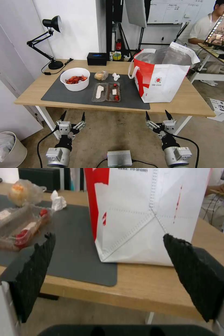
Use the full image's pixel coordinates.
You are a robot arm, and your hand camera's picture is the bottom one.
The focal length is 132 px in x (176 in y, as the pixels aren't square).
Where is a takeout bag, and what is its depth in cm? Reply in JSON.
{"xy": [143, 194], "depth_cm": 25.7}
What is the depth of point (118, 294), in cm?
25.1
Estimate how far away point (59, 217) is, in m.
0.495
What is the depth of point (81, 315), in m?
1.135
